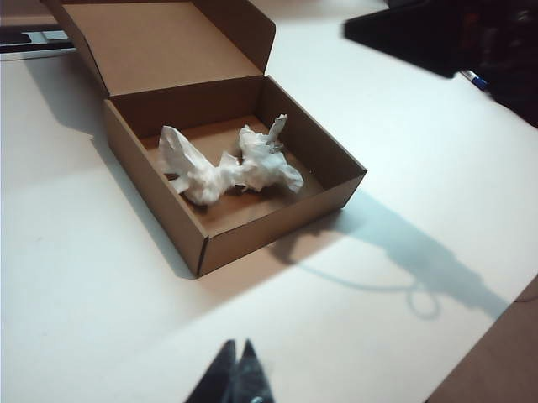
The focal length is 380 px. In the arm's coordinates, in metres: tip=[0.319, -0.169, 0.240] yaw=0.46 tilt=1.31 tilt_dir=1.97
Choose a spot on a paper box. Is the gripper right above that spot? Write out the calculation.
Paper box: at (277, 214)
Going straight down, the gripper lands: below the image
Offset right in the image ≈ 0.044 m
Offset up in the image ≈ 0.196 m
Image right, in the arm's axes = (cos(yaw), sin(yaw)) = (cos(0.46), sin(0.46)) = (0.896, 0.444)
Image up, in the arm's axes = (-sin(yaw), cos(yaw)) = (-0.444, 0.896)
Move = offset right × image right + offset up × image up = 0.044 × (0.896, 0.444) + 0.196 × (-0.444, 0.896) = (-0.048, 0.195) m
Goal = tip + move = (0.319, -0.169) + (-0.048, 0.195) = (0.271, 0.026) m
Length of the move = √((-0.048)² + 0.195²) = 0.201 m
Lined up (within 0.02 m)? 0.201 ≥ 0.02, so no
